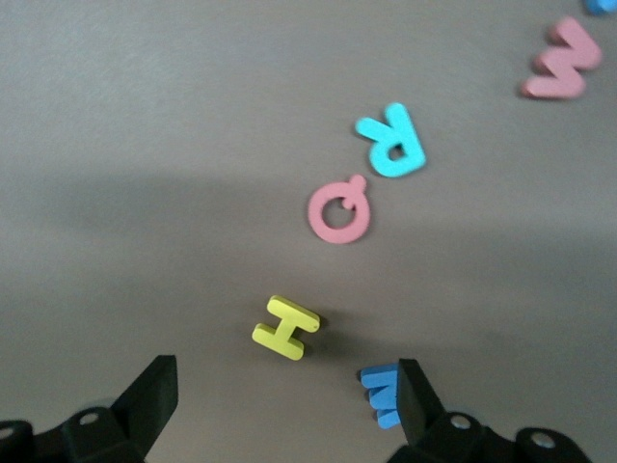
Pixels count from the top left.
**Is the pink round letter at (350, 190) small enough across to fit a 7.7cm opening? Write 1 for yes and 0 for no.**
1

**What distance is the pink round letter at (350, 190) from the camera at? I need it in cm.**
The scene depth at the pink round letter at (350, 190) is 19.4cm.

